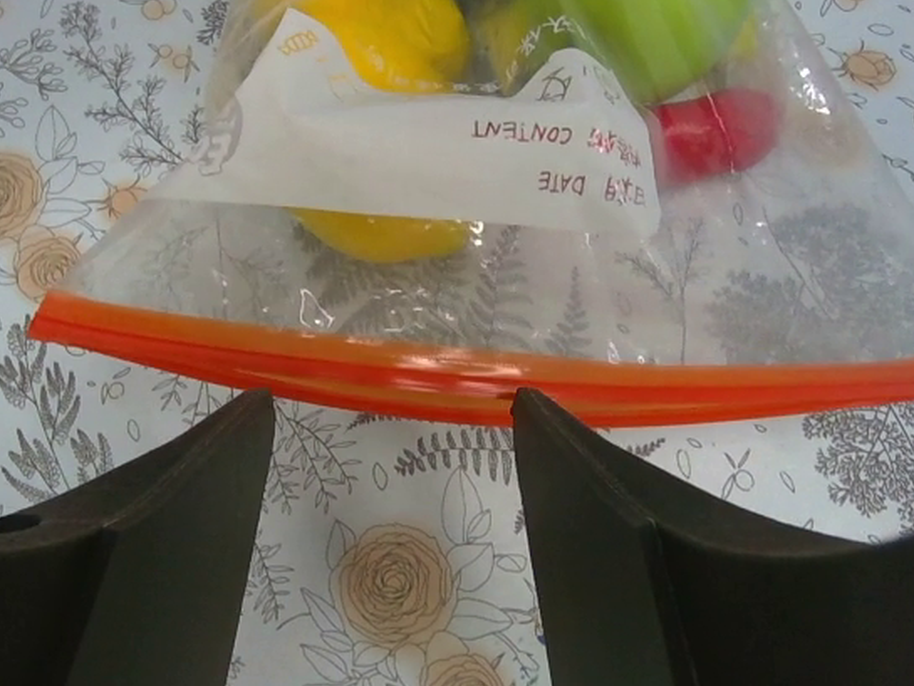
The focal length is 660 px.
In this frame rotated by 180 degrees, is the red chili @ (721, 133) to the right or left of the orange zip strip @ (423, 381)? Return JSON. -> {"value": "left"}
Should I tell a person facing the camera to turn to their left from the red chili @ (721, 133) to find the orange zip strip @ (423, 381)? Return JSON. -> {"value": "no"}
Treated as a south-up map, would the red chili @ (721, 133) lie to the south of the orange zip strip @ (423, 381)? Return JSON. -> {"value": "yes"}
